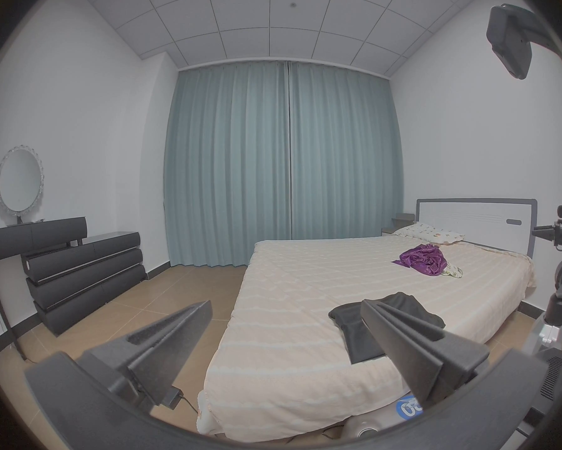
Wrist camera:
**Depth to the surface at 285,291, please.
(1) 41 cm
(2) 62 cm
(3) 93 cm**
2

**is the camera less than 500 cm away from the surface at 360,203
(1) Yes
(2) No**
1

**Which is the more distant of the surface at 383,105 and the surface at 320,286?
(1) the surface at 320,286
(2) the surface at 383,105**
2

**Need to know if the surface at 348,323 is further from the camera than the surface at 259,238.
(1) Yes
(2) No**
2

